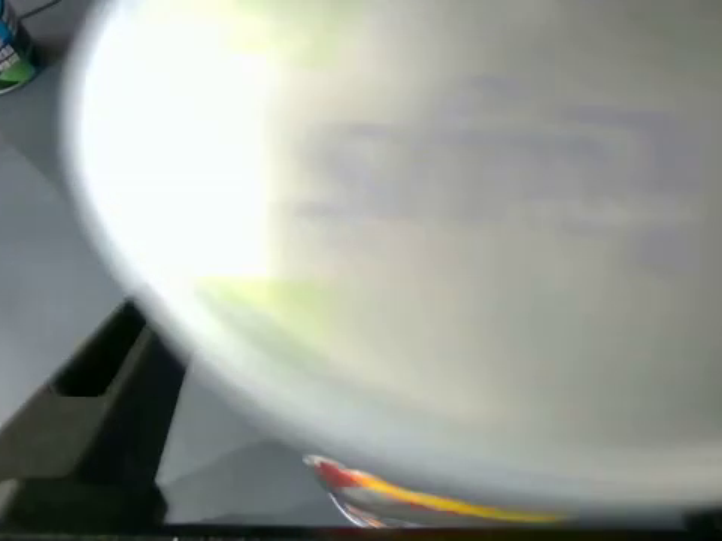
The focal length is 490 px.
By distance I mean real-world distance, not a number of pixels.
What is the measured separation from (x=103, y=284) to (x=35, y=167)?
0.109 meters

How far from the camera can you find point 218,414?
0.742 feet

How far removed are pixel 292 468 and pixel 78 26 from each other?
0.378 metres

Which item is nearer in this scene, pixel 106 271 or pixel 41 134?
pixel 106 271

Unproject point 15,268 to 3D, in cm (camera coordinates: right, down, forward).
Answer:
(-18.9, -0.1, 26.8)

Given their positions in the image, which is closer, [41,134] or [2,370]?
[2,370]

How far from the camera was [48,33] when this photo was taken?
380mm

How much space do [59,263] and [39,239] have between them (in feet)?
0.076

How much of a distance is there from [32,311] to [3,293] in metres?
0.022

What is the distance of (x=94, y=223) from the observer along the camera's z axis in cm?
28.5

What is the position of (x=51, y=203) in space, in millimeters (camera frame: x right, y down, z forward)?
(-185, -40, 293)

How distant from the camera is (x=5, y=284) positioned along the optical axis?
0.262 meters

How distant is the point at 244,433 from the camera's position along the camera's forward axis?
22.2cm

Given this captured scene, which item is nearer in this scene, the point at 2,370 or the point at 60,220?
the point at 2,370

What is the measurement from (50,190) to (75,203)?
22mm

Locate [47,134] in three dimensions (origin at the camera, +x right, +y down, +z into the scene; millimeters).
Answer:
(-208, -90, 325)

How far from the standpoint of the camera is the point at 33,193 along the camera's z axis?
29.7 centimetres

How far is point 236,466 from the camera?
214mm

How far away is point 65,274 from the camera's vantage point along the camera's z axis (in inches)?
10.48

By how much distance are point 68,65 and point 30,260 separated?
0.575 feet

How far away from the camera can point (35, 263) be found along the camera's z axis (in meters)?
0.270
